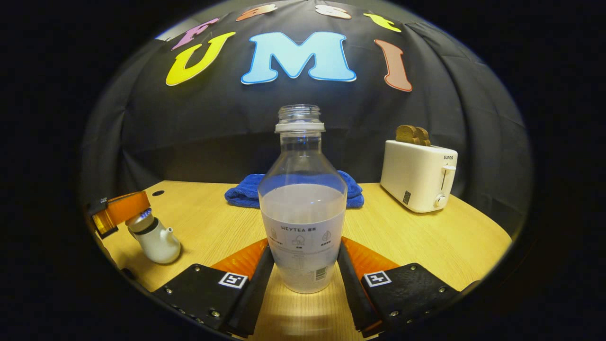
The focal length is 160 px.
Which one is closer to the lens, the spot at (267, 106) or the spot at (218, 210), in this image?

It's the spot at (218, 210).

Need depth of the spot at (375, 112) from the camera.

0.409 metres or so.

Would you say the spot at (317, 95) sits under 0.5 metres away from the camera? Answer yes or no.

yes

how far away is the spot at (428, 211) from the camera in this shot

0.246 metres.

